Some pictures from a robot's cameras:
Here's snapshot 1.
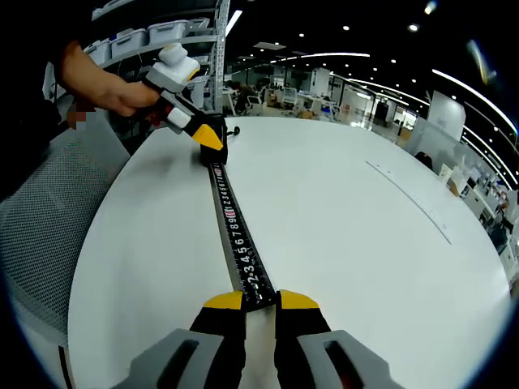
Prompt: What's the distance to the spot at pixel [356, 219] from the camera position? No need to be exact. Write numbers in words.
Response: Twenty-one centimetres.

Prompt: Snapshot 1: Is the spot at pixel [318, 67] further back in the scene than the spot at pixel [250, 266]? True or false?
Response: True.

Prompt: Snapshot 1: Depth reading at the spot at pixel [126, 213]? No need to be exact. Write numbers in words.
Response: Eighteen centimetres.

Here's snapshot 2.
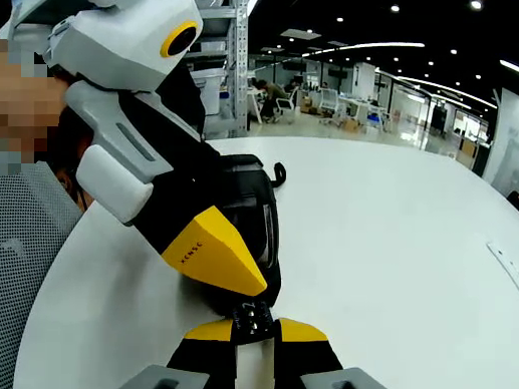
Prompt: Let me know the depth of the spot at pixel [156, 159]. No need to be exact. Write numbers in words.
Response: Nine centimetres.

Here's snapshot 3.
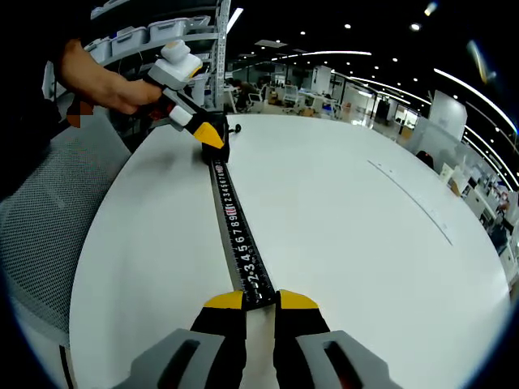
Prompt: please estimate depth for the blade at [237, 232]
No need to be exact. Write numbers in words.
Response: Sixteen centimetres.

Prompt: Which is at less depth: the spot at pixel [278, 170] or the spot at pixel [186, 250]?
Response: The spot at pixel [186, 250].

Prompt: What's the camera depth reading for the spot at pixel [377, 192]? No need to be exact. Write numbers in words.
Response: Twenty-six centimetres.

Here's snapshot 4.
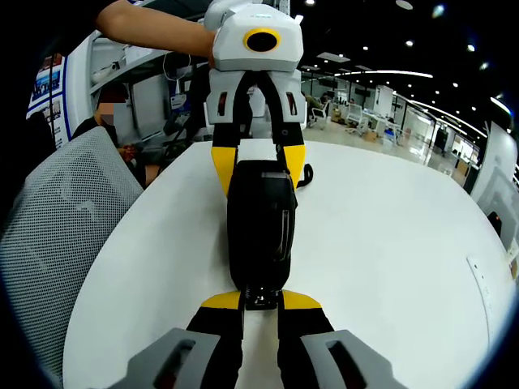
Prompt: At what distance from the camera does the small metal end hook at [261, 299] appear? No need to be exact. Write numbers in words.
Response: Eleven centimetres.

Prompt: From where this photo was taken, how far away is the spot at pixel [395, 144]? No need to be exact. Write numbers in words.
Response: Three hundred nineteen centimetres.

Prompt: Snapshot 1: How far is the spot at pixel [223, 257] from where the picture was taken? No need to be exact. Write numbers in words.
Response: Fifteen centimetres.

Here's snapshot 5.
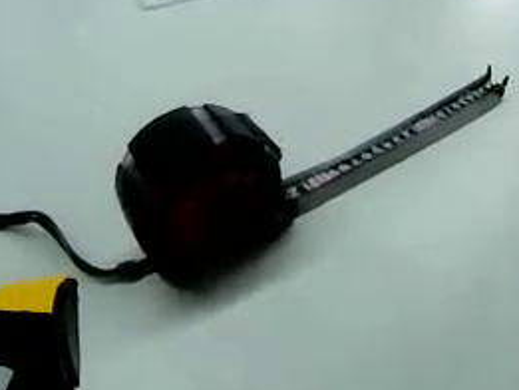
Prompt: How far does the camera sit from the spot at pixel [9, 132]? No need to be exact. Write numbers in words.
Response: Thirty-three centimetres.

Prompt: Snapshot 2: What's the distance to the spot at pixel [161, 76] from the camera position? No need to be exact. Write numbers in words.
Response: Eleven centimetres.

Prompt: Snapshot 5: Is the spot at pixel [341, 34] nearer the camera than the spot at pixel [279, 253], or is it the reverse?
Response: The spot at pixel [279, 253].

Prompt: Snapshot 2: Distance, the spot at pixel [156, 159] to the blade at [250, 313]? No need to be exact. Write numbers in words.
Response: Ten centimetres.

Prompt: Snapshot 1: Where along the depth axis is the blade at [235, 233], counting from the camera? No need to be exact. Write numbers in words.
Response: Sixteen centimetres.

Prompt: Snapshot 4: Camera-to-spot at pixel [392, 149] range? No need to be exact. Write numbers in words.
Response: Two hundred ninety-eight centimetres.

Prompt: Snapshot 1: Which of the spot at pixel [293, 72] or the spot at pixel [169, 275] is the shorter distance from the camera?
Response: The spot at pixel [169, 275].

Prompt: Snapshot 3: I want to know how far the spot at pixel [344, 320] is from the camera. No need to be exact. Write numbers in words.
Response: Eleven centimetres.

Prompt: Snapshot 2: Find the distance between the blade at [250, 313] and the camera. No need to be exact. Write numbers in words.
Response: Eleven centimetres.

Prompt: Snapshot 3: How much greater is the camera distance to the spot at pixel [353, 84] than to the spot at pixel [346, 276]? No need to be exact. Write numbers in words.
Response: Three hundred eighty-seven centimetres.

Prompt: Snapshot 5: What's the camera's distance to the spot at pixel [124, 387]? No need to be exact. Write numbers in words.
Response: Nineteen centimetres.

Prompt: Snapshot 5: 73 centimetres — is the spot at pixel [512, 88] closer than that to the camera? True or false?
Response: True.

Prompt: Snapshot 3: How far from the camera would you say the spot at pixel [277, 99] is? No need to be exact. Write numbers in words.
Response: Four hundred two centimetres.

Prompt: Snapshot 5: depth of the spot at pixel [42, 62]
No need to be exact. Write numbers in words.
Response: Forty-one centimetres.

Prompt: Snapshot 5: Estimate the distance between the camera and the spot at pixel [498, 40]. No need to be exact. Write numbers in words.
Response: Forty-one centimetres.

